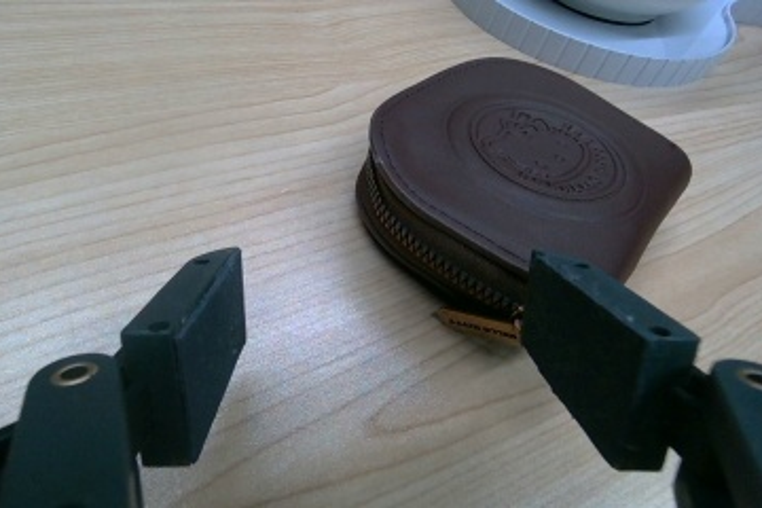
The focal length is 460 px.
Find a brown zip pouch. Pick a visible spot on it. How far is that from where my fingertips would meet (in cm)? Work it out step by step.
Where the fingertips would meet: pixel (382, 280), depth: about 11.2 cm
Brown zip pouch: pixel (513, 168), depth: about 13.2 cm
Forward = object depth - fingertip depth = 13.2 - 11.2 = 2.0 cm
Right of the fingertips: about 4.0 cm
Down from the fingertips: about -3.1 cm
Distance = sqrt(forward^2 + right^2 + down^2) = sqrt(2.0^2 + 4.0^2 + (-3.1)^2) = 5.4 cm
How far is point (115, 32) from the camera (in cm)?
19.5
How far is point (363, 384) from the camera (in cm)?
12.0
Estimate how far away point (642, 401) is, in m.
0.068
